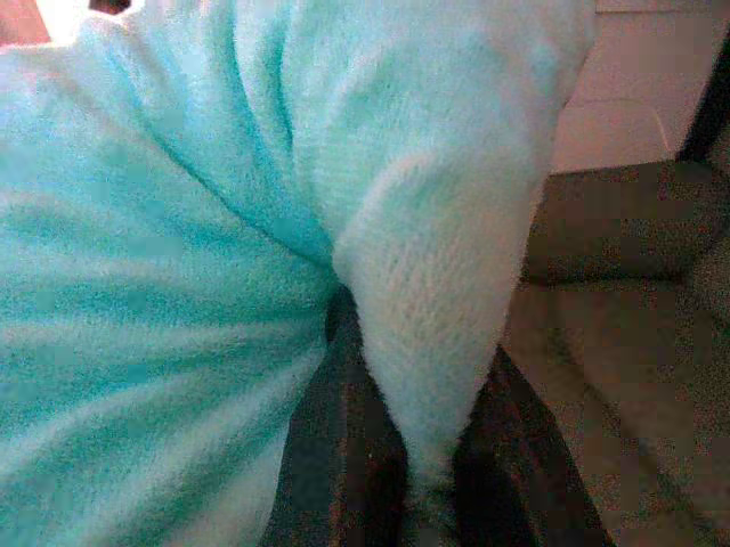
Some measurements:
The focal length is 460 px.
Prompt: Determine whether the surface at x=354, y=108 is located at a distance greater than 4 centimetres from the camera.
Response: Yes

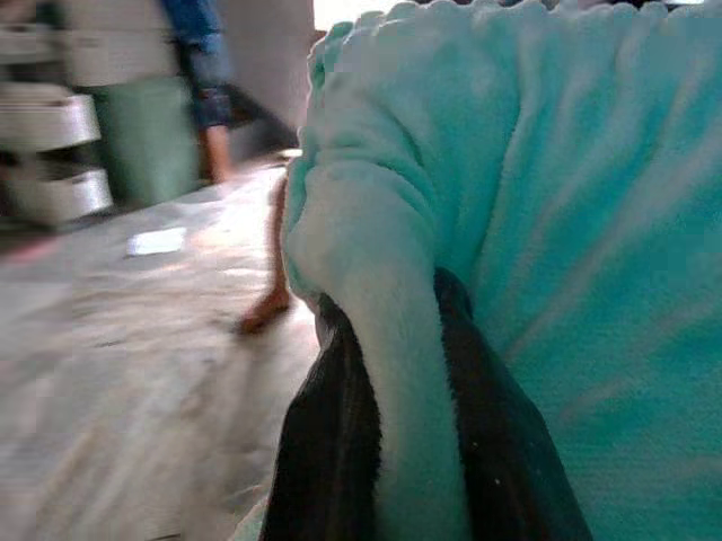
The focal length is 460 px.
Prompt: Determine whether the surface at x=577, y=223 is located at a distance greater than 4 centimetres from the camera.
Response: Yes

